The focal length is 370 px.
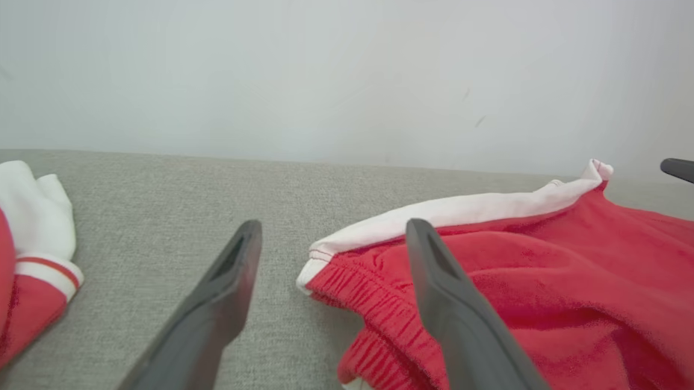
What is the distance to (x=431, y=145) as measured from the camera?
1.656 feet

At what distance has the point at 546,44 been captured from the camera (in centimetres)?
45.9

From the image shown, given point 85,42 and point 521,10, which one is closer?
point 85,42

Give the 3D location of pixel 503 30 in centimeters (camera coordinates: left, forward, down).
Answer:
(-18.3, 44.0, -19.5)

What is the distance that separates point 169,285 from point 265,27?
31.5 centimetres

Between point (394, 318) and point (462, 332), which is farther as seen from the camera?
point (394, 318)

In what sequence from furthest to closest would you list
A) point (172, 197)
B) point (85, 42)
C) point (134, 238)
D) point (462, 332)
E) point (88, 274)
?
point (85, 42) → point (172, 197) → point (134, 238) → point (88, 274) → point (462, 332)

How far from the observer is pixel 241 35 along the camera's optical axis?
38.7 cm

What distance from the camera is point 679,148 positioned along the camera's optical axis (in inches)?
23.14

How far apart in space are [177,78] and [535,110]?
45.5 centimetres

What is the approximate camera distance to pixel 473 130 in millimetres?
504

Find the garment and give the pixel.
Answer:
(598, 287)

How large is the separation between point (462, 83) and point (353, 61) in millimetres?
143

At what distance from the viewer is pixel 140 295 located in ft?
0.520

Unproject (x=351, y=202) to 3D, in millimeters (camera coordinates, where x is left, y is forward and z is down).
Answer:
(-2, 258, 5)

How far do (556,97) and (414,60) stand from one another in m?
0.210

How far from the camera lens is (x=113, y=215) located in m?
0.205

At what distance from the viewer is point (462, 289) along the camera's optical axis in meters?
0.077
